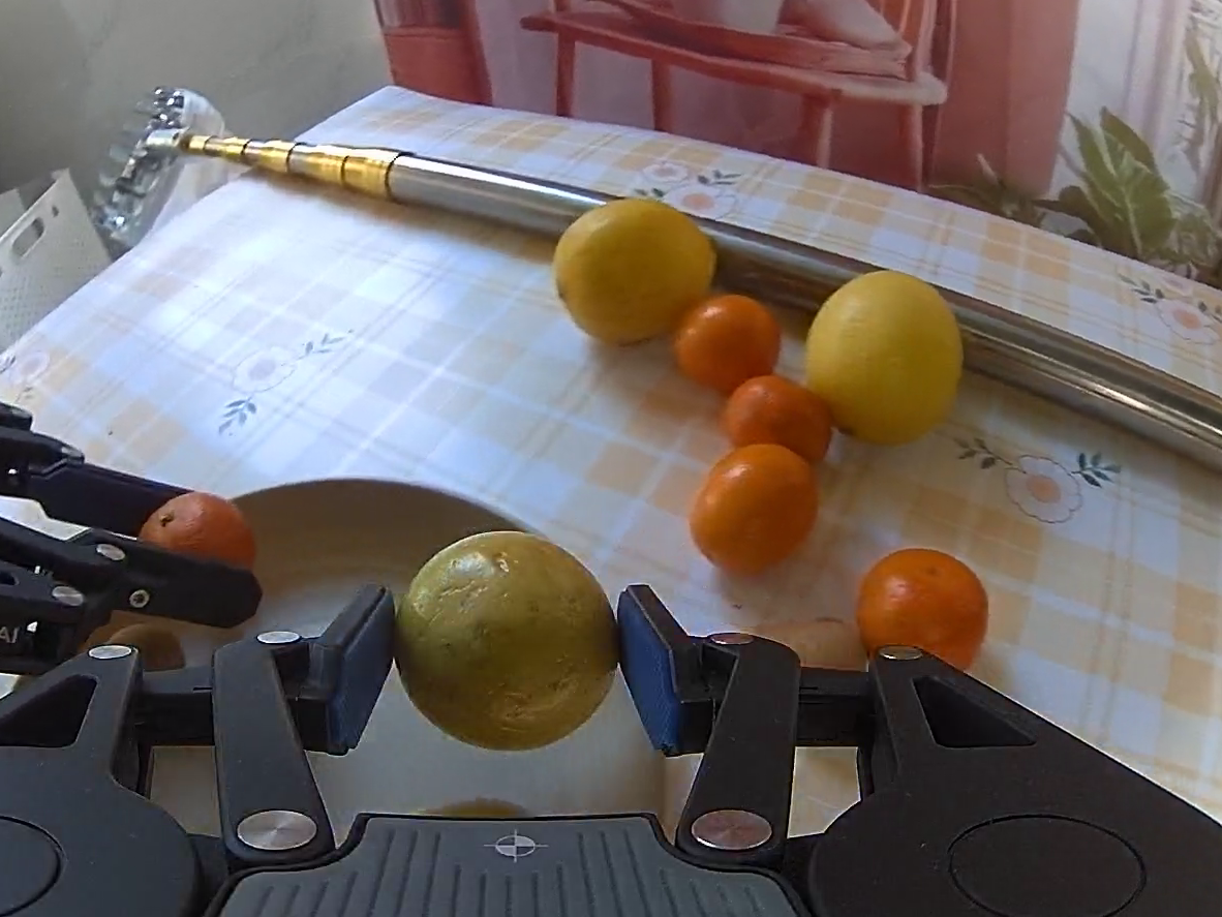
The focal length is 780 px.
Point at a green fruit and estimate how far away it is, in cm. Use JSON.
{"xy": [507, 639], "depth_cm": 12.4}
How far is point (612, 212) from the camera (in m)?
0.285
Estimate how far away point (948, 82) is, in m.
0.542
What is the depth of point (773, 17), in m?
0.610
